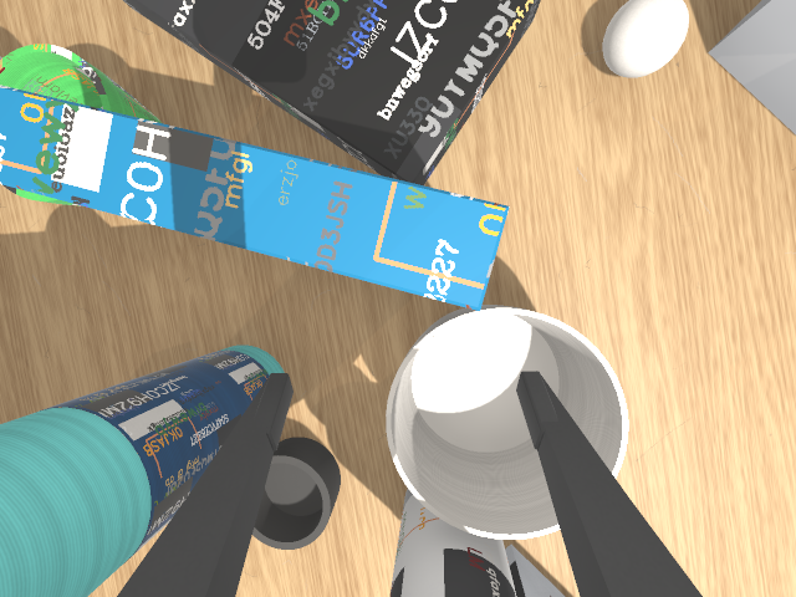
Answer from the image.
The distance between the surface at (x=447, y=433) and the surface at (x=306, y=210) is 14cm.
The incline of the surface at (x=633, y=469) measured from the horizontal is 0 degrees.
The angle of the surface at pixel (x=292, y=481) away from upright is 90 degrees.
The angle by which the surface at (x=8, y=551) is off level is 70 degrees.
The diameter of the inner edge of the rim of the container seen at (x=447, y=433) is 8cm.
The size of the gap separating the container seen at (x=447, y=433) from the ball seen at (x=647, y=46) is 11cm.
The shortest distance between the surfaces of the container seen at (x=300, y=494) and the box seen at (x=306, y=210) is 9cm.
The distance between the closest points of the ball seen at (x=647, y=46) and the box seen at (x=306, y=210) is 9cm.
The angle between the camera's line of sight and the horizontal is 83 degrees.
